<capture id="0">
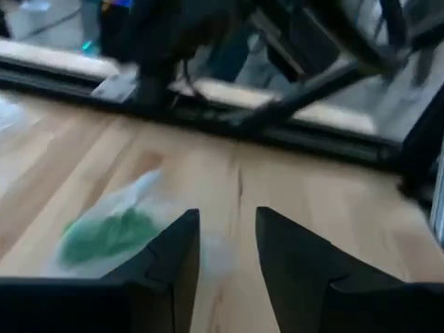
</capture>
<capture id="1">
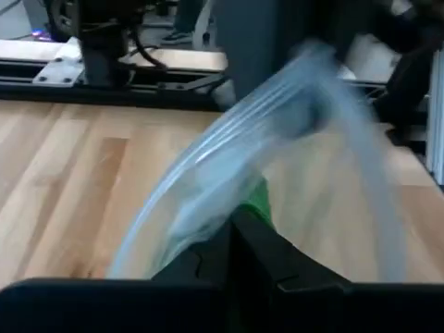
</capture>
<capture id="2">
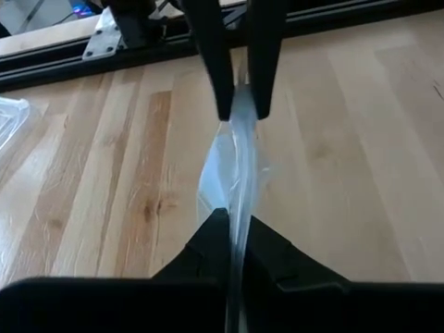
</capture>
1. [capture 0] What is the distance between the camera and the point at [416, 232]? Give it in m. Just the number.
0.353
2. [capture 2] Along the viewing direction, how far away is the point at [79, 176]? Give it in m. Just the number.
0.300
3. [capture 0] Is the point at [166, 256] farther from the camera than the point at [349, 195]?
No
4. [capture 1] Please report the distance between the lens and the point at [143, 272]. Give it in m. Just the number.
0.212
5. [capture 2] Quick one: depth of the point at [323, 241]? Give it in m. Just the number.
0.223
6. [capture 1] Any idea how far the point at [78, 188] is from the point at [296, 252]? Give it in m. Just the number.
0.244
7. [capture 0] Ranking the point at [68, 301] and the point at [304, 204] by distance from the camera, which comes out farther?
point at [304, 204]
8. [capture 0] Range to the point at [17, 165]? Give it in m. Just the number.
0.307
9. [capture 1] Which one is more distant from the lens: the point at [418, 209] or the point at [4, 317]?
point at [418, 209]
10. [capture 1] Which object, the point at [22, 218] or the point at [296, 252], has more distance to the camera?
point at [22, 218]
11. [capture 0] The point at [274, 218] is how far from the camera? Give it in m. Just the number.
0.095
